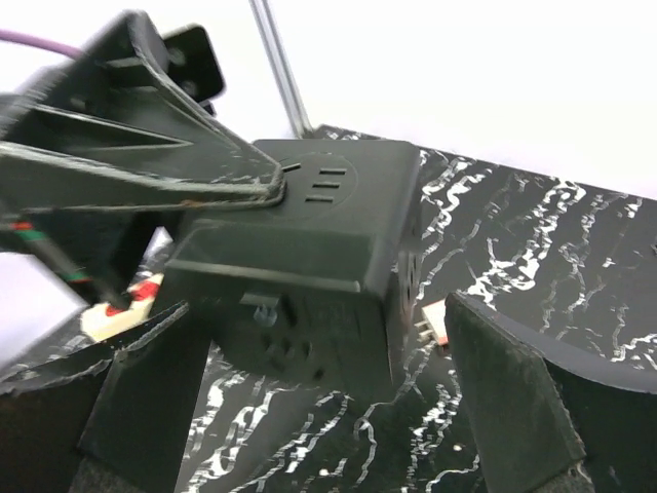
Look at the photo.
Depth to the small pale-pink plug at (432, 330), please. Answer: I'd say 43.8 cm.
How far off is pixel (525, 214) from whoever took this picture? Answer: That's 54.8 cm.
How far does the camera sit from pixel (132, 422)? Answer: 8.9 cm, roughly.
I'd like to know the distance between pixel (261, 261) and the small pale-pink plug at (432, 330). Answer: My estimate is 37.1 cm.
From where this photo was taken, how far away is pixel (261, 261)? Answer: Looks like 9.9 cm.
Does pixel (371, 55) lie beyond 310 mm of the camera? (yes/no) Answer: Yes
